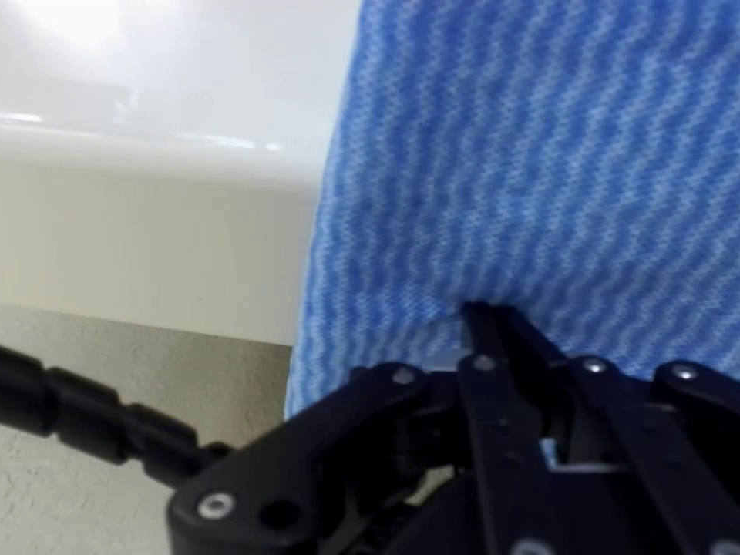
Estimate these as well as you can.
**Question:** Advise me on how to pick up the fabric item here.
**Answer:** pinch a fold and lift gently

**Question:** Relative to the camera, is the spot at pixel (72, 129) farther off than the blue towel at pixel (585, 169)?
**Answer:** Yes.

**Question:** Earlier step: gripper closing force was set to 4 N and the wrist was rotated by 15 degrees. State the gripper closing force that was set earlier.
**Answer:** 4 N

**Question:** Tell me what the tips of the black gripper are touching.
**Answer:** the blue cloth

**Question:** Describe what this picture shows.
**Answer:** A black robotic gripper is at a blue ribbed cloth draped over the edge of a glossy white surface.

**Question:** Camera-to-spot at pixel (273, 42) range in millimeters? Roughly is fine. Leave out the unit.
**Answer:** 194

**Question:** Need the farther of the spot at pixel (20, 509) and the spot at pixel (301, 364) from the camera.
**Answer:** spot at pixel (20, 509)

